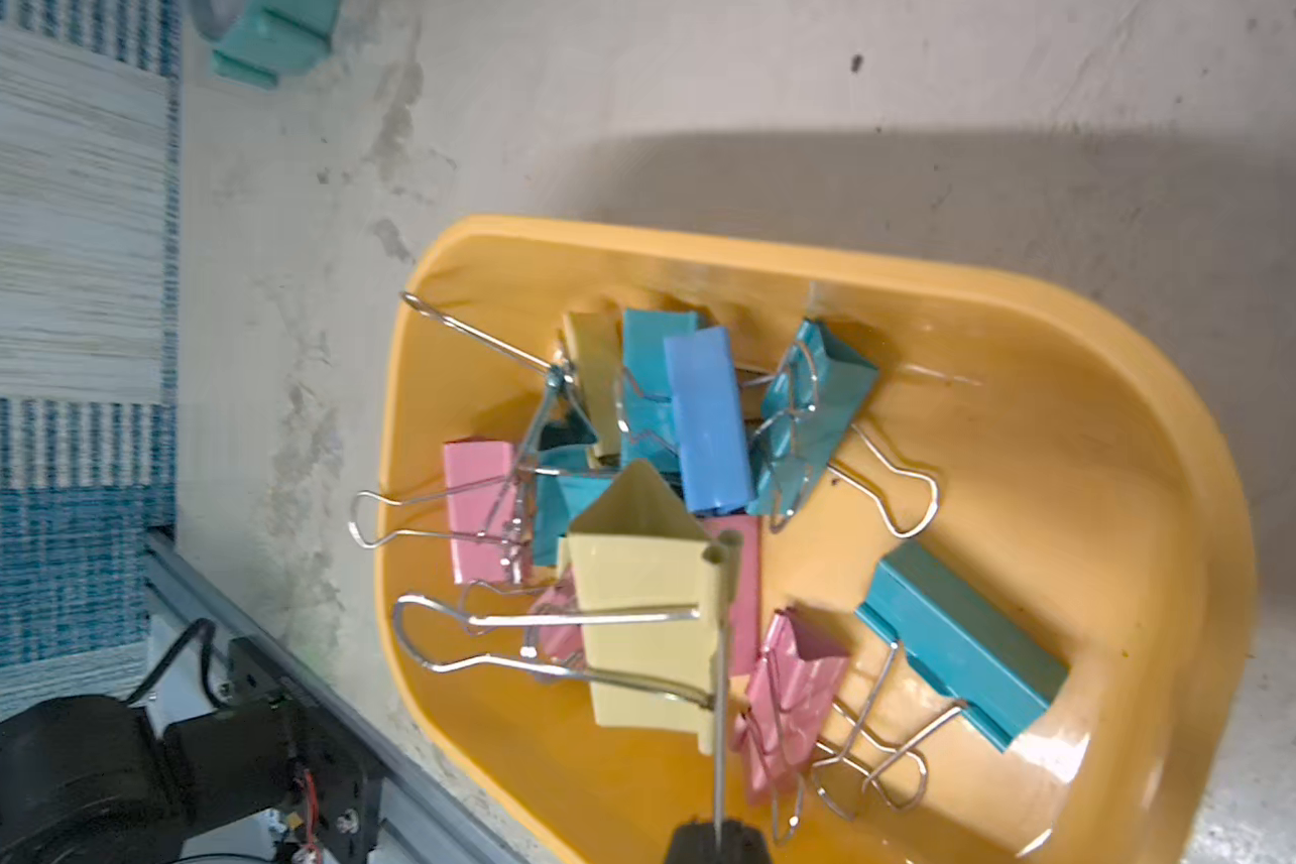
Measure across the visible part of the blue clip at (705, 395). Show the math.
Real size ≈ 5.0 cm
Opposite edges: (697, 331), (721, 511)
Apparent size = sqrt((721 - 697)^2 + (511 - 331)^2) = 182 px
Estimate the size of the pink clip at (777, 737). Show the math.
Real size ≈ 5.3 cm
Opposite edges: (755, 803), (814, 630)
Apparent size = sqrt((814 - 755)^2 + (803 - 630)^2) = 183 px
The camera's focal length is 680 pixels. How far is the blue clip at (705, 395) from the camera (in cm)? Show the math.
Distance from the camera = focal length * real size / apparent size = 680 * 5.0 / 182 = 18.7 cm
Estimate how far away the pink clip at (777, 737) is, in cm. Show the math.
Distance from the camera = focal length * real size / apparent size = 680 * 5.3 / 183 = 19.7 cm
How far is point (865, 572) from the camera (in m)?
0.205
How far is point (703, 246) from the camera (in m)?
0.154
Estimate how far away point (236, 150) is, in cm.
46.8
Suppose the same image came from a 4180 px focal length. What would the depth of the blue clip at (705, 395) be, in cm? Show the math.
Distance from the camera = focal length * real size / apparent size = 4180 * 5.0 / 182 = 114.8 cm
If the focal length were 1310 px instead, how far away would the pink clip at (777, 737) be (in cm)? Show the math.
Distance from the camera = focal length * real size / apparent size = 1310 * 5.3 / 183 = 37.9 cm
